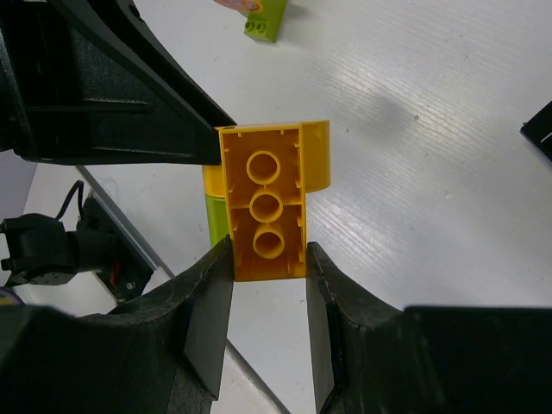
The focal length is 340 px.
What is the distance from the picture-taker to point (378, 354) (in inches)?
1.80

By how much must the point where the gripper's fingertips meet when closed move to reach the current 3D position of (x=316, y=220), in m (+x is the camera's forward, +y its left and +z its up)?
(0.194, -0.040, 0.003)

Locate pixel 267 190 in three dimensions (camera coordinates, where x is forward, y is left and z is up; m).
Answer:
(0.133, 0.006, 0.006)

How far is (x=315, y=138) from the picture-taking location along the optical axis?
0.489 feet

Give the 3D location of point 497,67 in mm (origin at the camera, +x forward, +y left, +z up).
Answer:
(258, -165, 106)

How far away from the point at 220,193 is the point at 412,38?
9.47 inches

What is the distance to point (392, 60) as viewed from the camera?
0.989ft

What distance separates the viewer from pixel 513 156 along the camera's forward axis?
25.3 cm

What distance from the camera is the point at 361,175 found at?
31.7cm

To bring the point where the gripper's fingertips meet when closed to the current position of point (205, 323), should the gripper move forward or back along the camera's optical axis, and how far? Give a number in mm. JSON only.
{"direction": "back", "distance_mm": 57}

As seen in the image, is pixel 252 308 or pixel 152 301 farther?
pixel 252 308

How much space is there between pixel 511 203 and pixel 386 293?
12.5 centimetres

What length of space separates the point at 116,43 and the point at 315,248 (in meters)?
0.11

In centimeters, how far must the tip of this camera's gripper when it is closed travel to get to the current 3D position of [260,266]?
1.1

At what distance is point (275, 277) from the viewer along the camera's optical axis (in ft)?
0.47

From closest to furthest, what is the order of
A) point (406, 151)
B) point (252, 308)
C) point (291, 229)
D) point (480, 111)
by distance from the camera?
point (291, 229) < point (480, 111) < point (406, 151) < point (252, 308)

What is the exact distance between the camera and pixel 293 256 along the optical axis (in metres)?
0.14

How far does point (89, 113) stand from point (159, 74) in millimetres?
35

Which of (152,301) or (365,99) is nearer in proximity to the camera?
(152,301)

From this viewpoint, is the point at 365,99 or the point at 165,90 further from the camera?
the point at 365,99

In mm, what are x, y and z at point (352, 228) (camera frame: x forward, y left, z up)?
(323, -66, -23)

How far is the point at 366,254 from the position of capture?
1.034 feet

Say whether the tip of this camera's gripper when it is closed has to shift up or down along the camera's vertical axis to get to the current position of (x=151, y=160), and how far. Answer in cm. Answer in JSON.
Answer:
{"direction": "up", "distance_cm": 3.9}

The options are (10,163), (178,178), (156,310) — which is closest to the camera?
(156,310)

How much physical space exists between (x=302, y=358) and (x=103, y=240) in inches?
13.37

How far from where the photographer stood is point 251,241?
5.57 inches

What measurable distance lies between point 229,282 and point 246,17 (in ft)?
1.18
